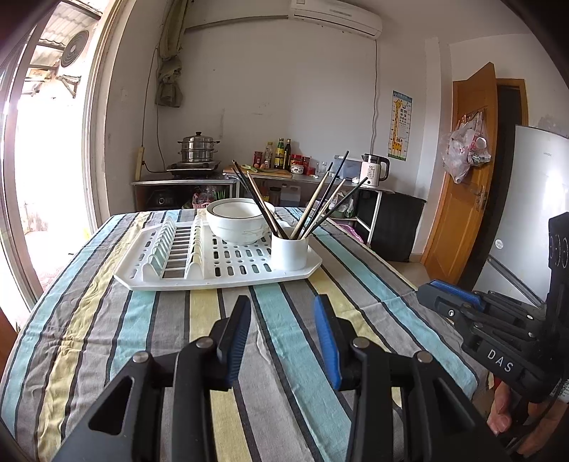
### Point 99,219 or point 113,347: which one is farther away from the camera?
Point 99,219

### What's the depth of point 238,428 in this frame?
Around 14.6 cm

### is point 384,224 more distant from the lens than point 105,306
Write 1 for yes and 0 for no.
1

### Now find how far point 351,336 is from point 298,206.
Around 166.6 cm

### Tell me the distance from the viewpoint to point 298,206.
Around 171.1 cm

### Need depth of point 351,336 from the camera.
Around 8.4 cm

